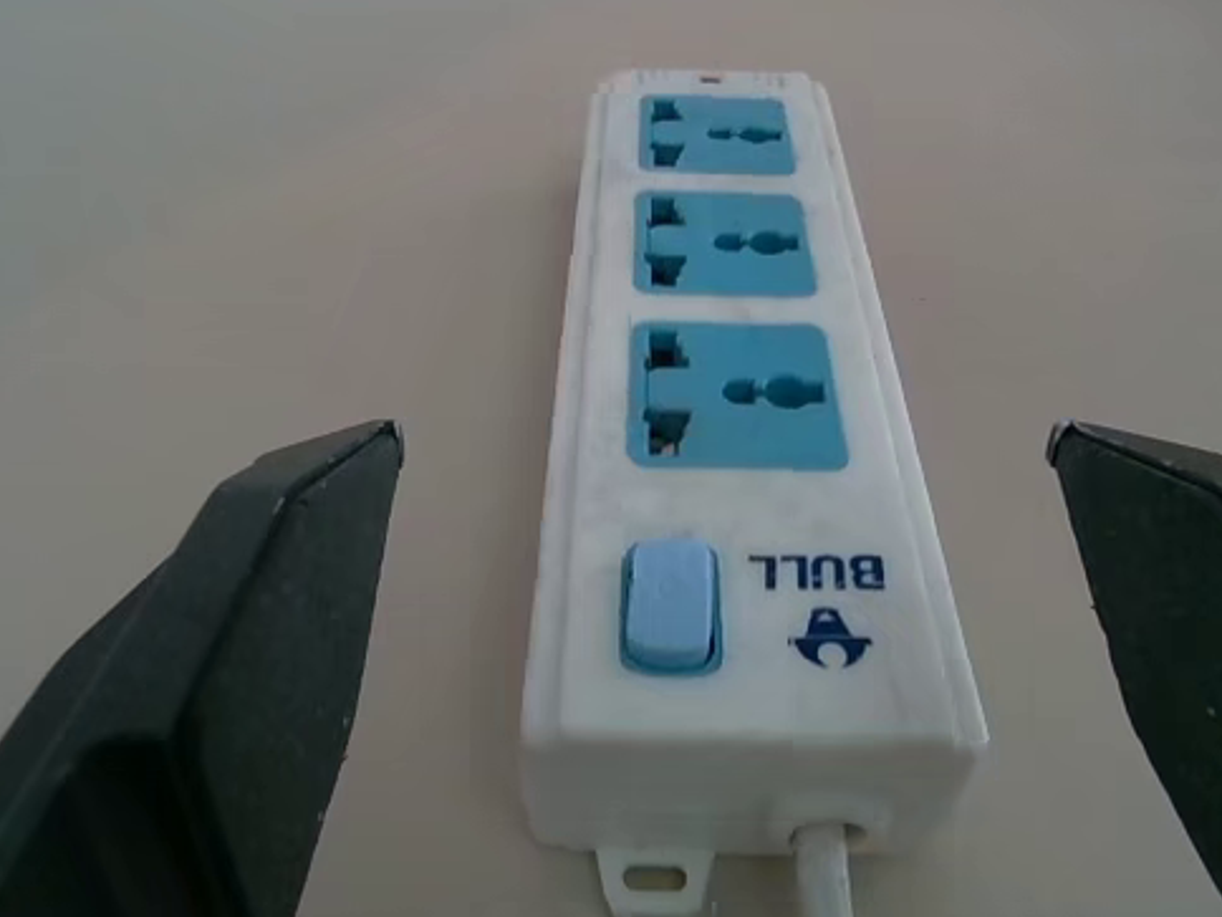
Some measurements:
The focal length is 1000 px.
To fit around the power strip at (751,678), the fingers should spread 5.6 centimetres.
